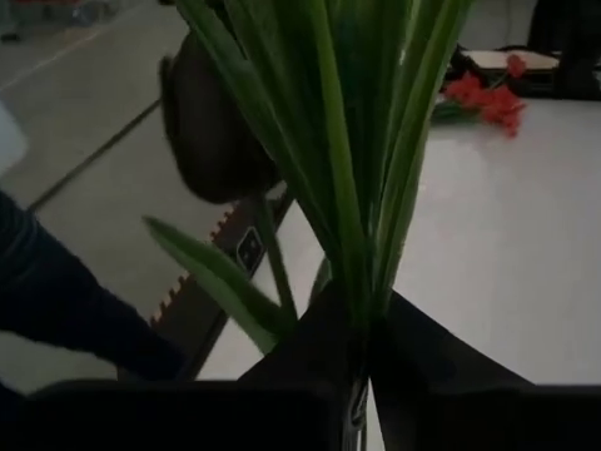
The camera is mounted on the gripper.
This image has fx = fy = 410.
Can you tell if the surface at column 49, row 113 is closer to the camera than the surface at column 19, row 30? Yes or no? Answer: Yes
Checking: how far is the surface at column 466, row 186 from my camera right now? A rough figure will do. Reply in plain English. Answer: The image puts the surface at column 466, row 186 at a depth of 0.5 metres.
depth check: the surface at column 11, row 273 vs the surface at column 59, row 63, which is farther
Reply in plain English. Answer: Of the surface at column 11, row 273 and the surface at column 59, row 63, the one sitting further away is the surface at column 59, row 63.
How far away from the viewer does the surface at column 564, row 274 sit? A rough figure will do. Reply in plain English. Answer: The surface at column 564, row 274 sits 0.4 metres from the camera.
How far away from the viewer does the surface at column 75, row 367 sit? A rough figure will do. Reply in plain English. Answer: The surface at column 75, row 367 lies at roughly 1.3 metres from the camera.
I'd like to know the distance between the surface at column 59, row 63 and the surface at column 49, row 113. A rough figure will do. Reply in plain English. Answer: The vector from the surface at column 59, row 63 to the surface at column 49, row 113 has a length of 1.0 metres.
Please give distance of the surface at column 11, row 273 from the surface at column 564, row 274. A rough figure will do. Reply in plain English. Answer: The surface at column 564, row 274 lies at a distance from the surface at column 11, row 273 of about 0.7 metres.
